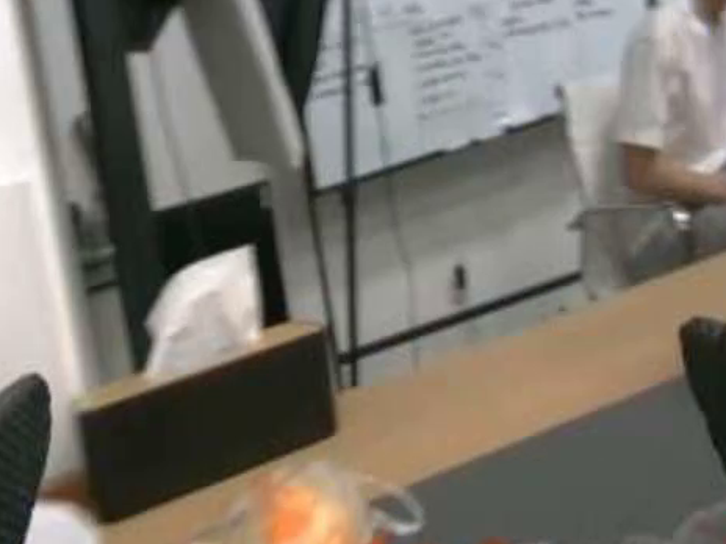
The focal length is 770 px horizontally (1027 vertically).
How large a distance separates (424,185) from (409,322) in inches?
16.16

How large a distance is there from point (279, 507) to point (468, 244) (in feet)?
8.884

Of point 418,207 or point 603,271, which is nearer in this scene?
point 603,271

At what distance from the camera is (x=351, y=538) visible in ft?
1.454

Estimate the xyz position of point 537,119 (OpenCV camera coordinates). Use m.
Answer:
(0.642, -0.424, 2.916)

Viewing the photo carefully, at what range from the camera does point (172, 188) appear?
2618 mm

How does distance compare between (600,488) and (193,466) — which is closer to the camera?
(600,488)

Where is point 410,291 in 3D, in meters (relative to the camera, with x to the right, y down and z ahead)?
(0.182, 0.060, 3.038)

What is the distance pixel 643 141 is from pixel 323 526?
1.753 meters

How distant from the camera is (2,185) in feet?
2.190

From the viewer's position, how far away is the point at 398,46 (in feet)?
8.883

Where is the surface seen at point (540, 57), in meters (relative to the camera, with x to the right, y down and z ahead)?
(0.649, -0.595, 2.903)

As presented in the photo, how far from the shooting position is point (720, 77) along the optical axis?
2.086 meters

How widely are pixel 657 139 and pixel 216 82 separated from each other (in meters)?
1.145

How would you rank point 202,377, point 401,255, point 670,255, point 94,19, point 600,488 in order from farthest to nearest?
point 401,255
point 670,255
point 94,19
point 202,377
point 600,488

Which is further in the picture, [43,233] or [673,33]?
[673,33]

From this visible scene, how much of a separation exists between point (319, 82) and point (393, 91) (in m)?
0.273

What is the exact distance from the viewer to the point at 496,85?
2.849 meters

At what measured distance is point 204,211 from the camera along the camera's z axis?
2661 millimetres

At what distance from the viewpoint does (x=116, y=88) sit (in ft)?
2.756

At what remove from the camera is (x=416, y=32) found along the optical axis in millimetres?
2728

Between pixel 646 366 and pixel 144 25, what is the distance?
830 millimetres

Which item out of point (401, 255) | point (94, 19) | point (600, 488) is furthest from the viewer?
point (401, 255)
